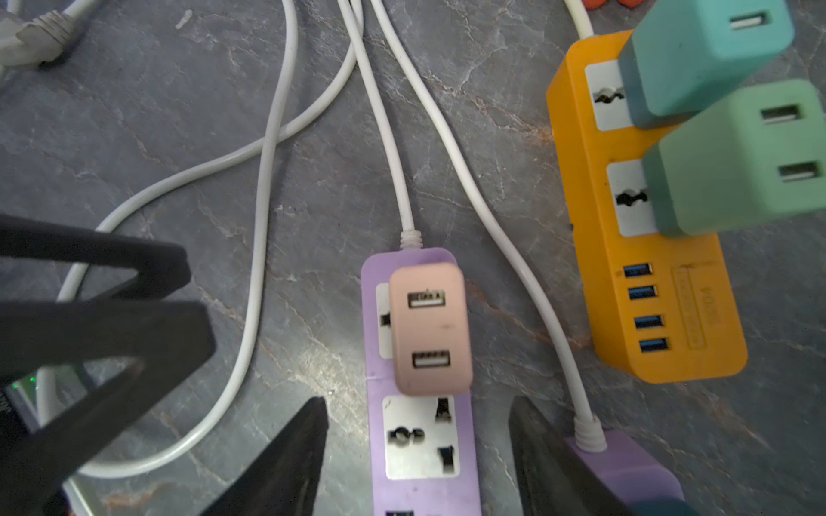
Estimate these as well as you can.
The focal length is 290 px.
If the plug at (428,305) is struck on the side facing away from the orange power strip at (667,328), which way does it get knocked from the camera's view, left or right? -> right
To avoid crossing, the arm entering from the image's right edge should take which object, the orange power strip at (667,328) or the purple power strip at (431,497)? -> the orange power strip
